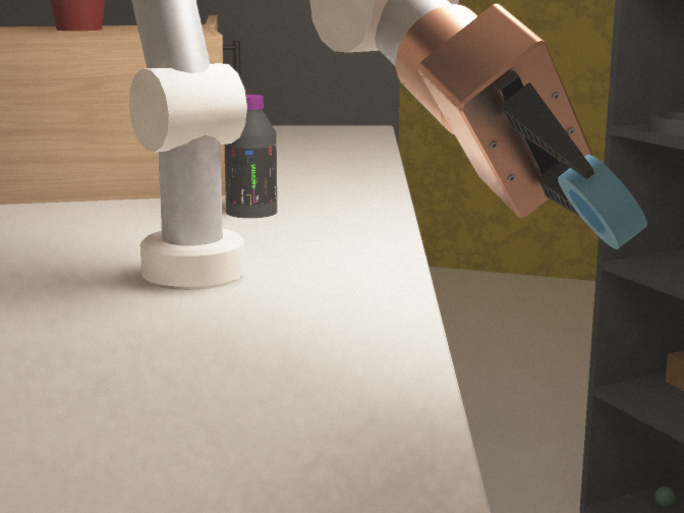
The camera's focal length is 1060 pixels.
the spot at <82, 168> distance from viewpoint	48.5 inches
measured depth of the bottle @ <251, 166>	45.1 inches
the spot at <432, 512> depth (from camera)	21.3 inches
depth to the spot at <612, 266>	67.9 inches
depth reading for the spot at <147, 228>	43.9 inches
